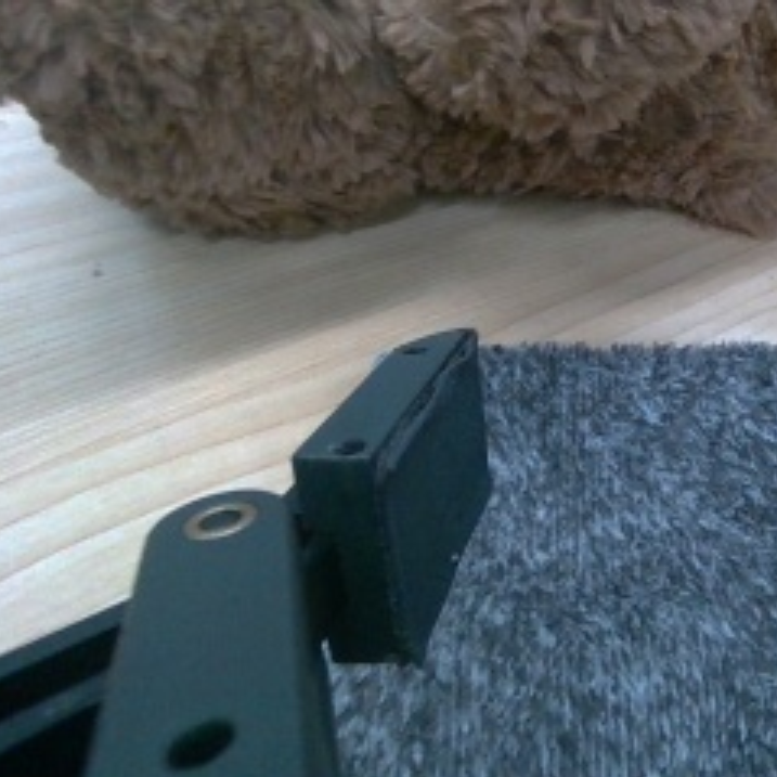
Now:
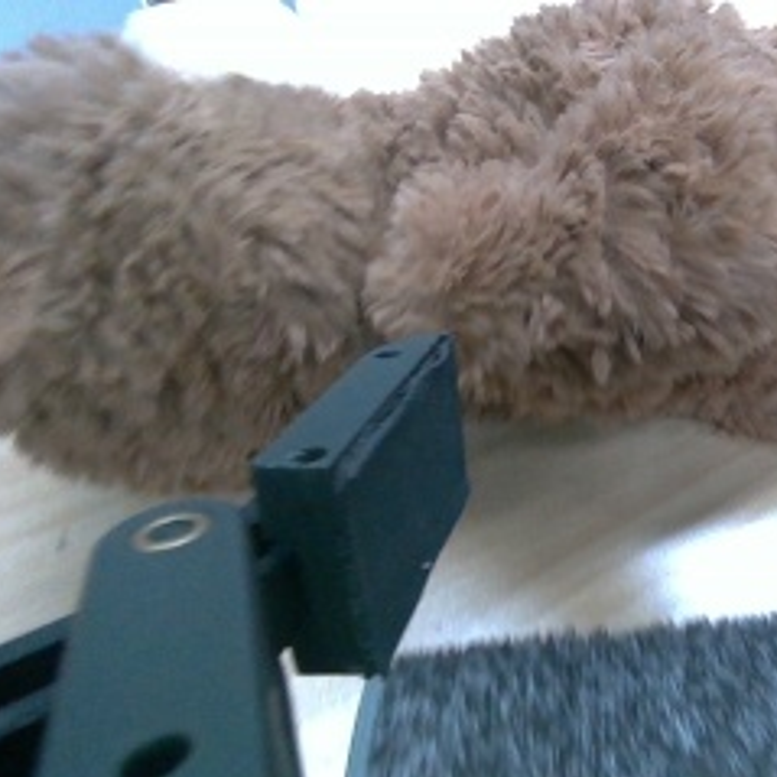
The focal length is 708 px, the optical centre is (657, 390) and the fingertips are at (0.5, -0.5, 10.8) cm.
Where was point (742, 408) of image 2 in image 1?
[713, 194]
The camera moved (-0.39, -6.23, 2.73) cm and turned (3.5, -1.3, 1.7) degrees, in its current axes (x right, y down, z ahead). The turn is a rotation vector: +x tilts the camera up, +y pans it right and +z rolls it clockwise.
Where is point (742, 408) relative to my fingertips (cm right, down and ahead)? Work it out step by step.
Match in image 1: (713, 194)
Lens distortion: small
Without the rotation = (713, 194) rotated by (-3.5, 1.3, -1.7) degrees = (723, 238)
Disparity in y = 238 − 408 = -170 px
Pixels from centre = 238 − 390 = -152 px
Depth = (focal length × move down − pixels from centre × move ahead) ÷ disparity = (708 × (-6.23) − (-152) × 2.73) ÷ (-170) = (-4410.84 − (-414.96)) ÷ (-170) = -3995.88 ÷ (-170) = 23.5 cm
Right of the camera = (x − centre x) × depth ÷ focal length = (742 − 657) × 23.5 ÷ 708 = 2.8 cm
Down from the camera = (y − centre y) × depth ÷ focal length = (408 − 390) × 23.5 ÷ 708 = 0.6 cm
From the fingertips = (right, down, depth) − fingertips = (2.8, 0.6, 23.5) − (0.5, -0.5, 10.8) = (2.3, 1.1, 12.7) cm
Between the fingers? no
